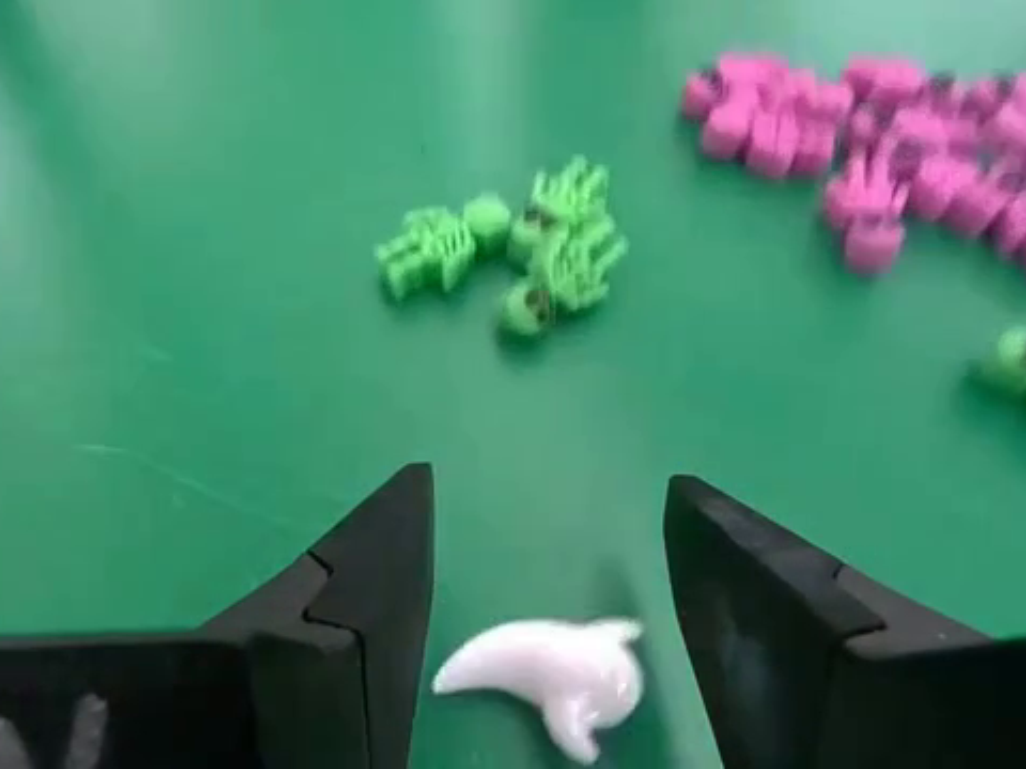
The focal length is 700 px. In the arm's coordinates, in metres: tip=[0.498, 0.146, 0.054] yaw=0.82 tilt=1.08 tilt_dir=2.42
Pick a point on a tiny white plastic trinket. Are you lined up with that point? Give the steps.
Tiny white plastic trinket: at (550, 669)
Spot straight below the gripper: (549, 575)
Gap right in the image ≈ -0.001 m
Gap up in the image ≈ -0.019 m
Image right, in the arm's axes = (cos(yaw), sin(yaw)) = (cos(0.82), sin(0.82)) = (0.682, 0.731)
Image up, in the arm's axes = (-sin(yaw), cos(yaw)) = (-0.731, 0.682)
Move = gap right * image right + gap up * image up = -0.001 * (0.682, 0.731) + (-0.019) * (-0.731, 0.682) = (0.013, -0.014) m
New position = tip + move = (0.498, 0.146) + (0.013, -0.014) = (0.511, 0.132) m
Length of the move = sqrt(0.013^2 + (-0.014)^2) = 0.019 m
Lined up (within 0.02 m)? 0.019 < 0.02, so yes
